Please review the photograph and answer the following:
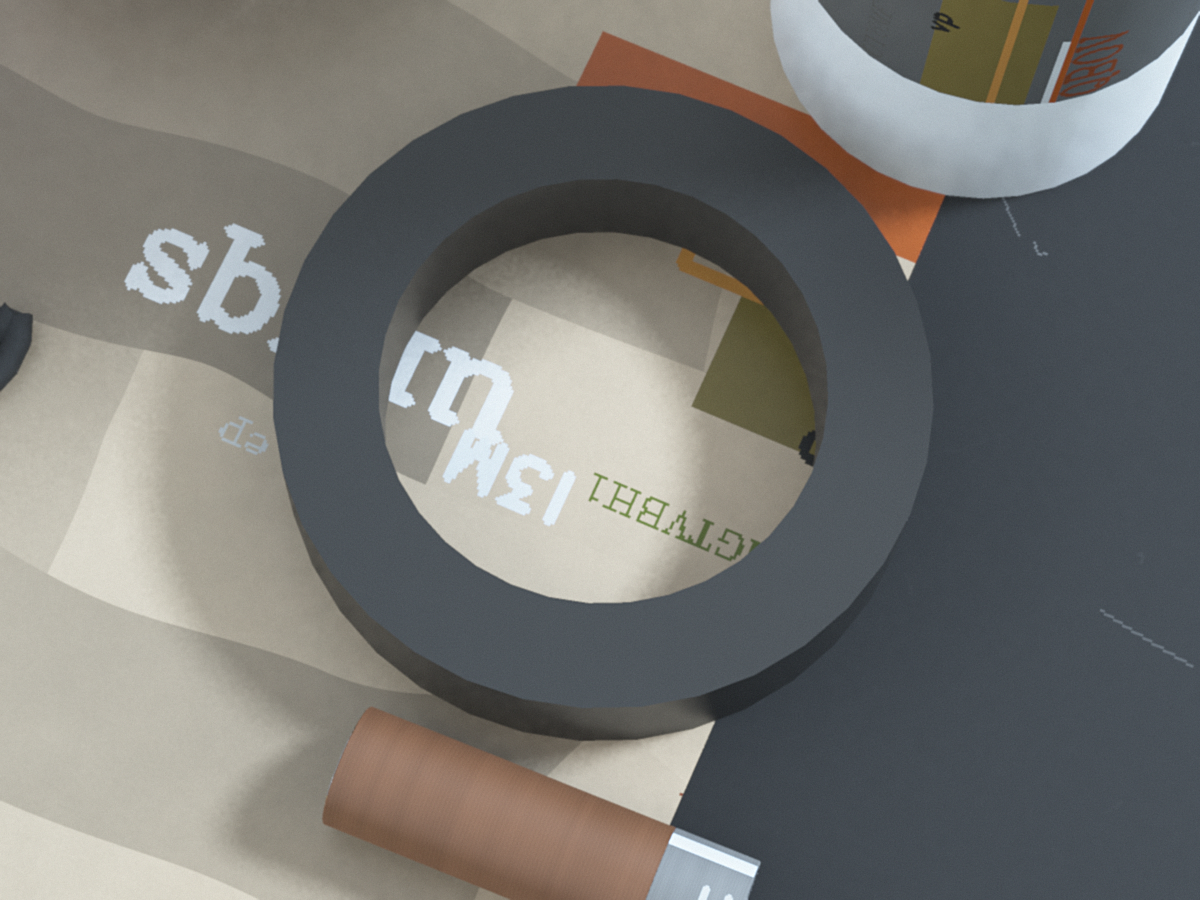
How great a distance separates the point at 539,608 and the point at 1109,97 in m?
0.132

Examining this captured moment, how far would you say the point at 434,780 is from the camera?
49.5cm

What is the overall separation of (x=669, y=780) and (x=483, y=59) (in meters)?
0.139

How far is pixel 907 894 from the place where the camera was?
51.2cm

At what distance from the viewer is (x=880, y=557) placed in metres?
0.505

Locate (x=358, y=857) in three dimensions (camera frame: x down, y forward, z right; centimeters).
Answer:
(6.9, 51.2, -4.1)

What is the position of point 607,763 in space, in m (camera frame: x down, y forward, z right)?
(0.053, 0.518, 0.001)

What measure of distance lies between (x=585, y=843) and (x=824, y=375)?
0.297 feet

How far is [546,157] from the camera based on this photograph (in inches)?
20.75

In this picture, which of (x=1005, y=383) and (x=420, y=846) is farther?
(x=1005, y=383)

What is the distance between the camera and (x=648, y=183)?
1.725 ft

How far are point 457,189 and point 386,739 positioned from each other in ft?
0.317

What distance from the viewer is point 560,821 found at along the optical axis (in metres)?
0.494

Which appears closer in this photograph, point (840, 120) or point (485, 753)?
point (485, 753)

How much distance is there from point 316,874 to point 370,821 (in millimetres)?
20

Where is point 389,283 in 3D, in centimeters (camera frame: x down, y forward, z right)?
(-2.8, 51.9, -3.6)

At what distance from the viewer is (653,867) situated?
1.612ft

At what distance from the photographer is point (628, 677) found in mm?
498

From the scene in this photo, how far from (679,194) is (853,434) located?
0.053 metres

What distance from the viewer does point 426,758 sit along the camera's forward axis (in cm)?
49.7

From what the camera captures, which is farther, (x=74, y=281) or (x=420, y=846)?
(x=74, y=281)
